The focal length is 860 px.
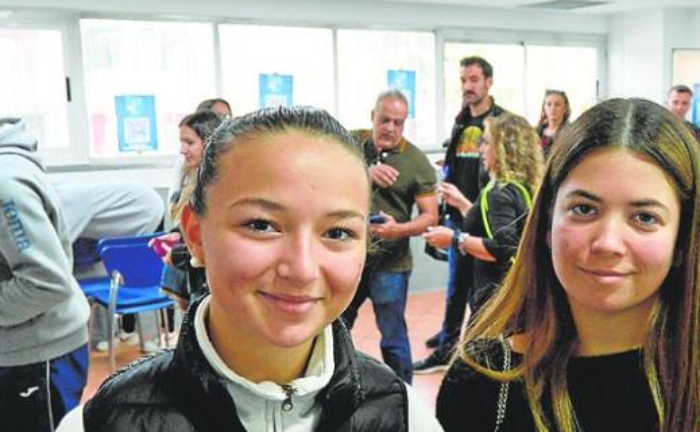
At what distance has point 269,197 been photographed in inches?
38.9

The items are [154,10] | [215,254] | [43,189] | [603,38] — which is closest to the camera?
[215,254]

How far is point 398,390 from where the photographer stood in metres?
1.11

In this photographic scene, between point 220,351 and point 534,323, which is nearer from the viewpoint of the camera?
point 220,351

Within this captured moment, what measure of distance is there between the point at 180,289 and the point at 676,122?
3.27m

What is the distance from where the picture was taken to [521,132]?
414cm

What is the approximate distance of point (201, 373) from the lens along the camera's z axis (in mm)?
1010

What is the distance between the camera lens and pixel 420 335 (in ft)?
21.8

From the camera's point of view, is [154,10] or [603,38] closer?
[154,10]

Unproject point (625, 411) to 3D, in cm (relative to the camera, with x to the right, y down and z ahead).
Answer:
(39, 27, 116)

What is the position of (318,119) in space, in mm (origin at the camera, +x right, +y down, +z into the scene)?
(-35, -117, 1080)

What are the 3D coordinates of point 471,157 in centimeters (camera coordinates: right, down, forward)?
(72, -34, 502)

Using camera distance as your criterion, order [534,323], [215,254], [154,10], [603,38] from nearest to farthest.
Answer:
[215,254], [534,323], [154,10], [603,38]

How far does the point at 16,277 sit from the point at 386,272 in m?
2.24

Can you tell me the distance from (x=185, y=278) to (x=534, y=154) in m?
1.76

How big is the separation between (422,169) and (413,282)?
3.57m

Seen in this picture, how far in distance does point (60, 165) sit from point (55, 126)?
34 cm

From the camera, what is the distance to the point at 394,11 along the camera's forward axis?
9.13 meters

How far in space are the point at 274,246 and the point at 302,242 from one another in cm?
3

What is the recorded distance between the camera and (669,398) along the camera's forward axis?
114cm

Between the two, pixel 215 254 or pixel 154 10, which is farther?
pixel 154 10

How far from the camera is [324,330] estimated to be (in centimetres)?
107

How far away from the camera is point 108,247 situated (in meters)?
5.36
